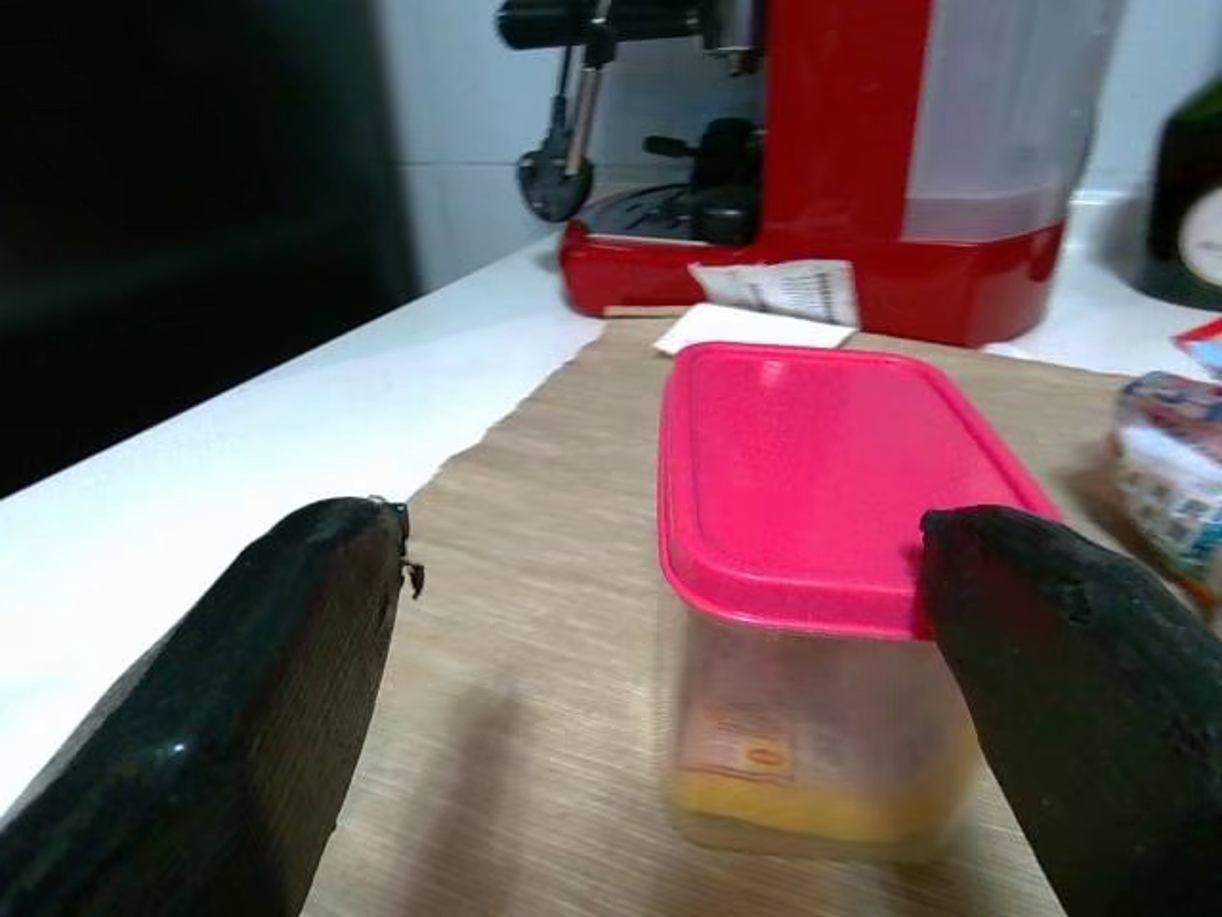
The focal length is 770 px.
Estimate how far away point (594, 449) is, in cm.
28.3
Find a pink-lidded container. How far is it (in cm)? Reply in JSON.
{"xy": [821, 740], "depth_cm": 12.5}
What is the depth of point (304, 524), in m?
0.08
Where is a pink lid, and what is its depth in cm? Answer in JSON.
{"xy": [804, 463], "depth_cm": 13.8}
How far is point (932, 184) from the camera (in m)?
0.33
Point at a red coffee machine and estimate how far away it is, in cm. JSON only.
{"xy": [913, 161], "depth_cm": 33.1}
